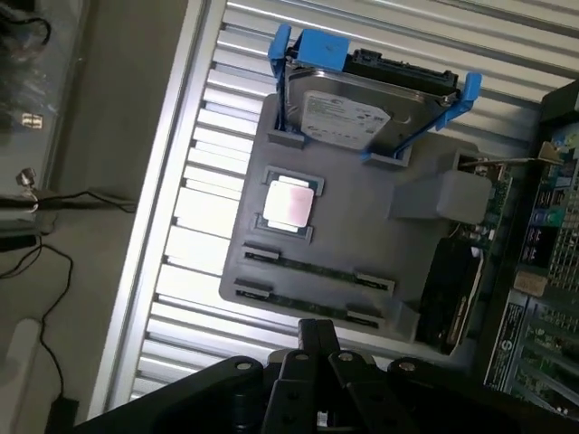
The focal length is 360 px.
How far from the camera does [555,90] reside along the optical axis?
0.325m

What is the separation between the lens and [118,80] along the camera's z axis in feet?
3.835

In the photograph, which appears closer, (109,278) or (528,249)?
(528,249)

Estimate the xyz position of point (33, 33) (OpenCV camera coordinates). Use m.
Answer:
(-0.762, -0.559, 1.050)

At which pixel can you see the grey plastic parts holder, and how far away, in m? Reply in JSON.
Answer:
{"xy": [363, 226], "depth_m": 0.347}

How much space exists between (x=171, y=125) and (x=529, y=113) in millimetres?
359

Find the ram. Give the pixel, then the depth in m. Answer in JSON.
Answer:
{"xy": [308, 305], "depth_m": 0.347}

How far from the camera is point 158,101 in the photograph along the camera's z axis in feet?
3.820

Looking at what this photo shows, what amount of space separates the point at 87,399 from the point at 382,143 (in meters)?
1.370

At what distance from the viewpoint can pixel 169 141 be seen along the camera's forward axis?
1.172 ft

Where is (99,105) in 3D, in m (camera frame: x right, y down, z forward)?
(-0.629, -0.384, 1.169)

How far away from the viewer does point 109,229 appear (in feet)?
3.925

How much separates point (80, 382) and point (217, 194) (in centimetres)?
121.1

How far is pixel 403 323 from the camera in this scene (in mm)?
335

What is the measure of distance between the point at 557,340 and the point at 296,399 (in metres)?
0.310

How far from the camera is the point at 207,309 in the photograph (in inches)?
14.23

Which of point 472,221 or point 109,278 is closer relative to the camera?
point 472,221

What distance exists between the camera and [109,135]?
1.170 m

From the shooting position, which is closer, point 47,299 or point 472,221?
point 472,221
